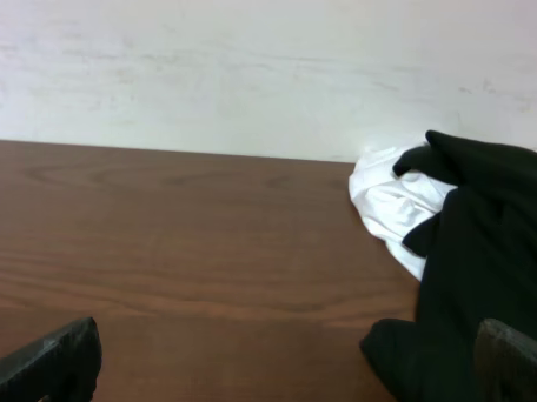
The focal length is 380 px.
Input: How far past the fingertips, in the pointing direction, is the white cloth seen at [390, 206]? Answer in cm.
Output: Roughly 34.4 centimeters
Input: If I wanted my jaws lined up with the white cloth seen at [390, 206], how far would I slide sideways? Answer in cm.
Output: Right by 12.3 centimeters
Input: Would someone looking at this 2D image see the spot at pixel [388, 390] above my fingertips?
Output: No
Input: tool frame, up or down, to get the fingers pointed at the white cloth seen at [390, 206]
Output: Down
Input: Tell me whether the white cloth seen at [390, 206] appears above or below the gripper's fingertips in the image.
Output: Above
